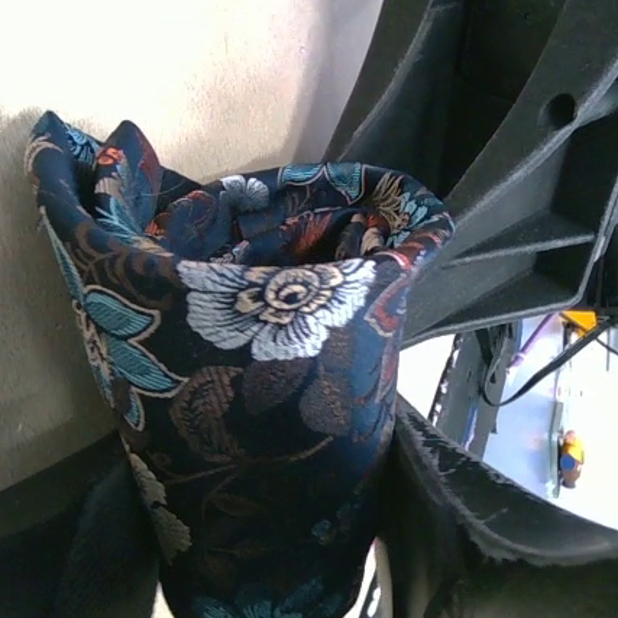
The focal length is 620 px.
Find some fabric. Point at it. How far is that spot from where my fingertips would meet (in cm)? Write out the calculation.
Where the fingertips would meet: at (283, 404), depth ≈ 14.8 cm
Fabric: at (240, 277), depth ≈ 7.8 cm
Forward = object depth − fingertip depth = 7.8 − 14.8 = -7.0 cm
Right of the fingertips ≈ -0.2 cm
Down from the fingertips ≈ -2.8 cm
Distance = √(forward² + right² + down²) = √((-7.0)² + (-0.2)² + (-2.8)²) = 7.5 cm
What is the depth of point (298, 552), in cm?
10.1
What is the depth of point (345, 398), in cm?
9.0
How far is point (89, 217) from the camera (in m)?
0.087
